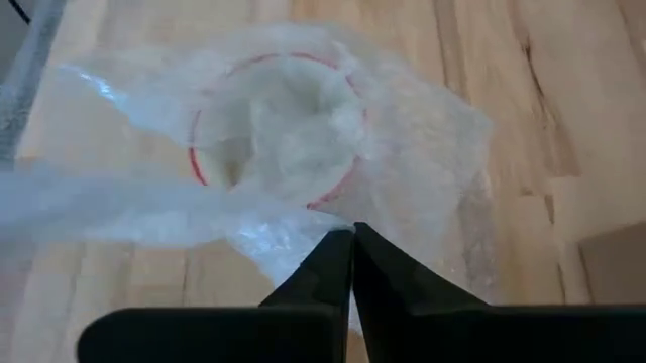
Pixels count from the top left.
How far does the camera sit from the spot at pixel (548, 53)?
About 0.262 m.
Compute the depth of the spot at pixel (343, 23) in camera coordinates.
It's 0.299 m away.
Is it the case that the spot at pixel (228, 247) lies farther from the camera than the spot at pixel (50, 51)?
no
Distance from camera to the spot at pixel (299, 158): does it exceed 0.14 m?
yes
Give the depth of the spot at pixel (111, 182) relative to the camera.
The camera is 0.273 m from the spot at pixel (111, 182).
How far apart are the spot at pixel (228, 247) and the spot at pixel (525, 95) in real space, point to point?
0.257 m or so.
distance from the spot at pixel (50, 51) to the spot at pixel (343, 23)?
Estimated: 0.304 m.
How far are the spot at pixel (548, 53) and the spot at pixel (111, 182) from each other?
About 0.375 m, straight-line.
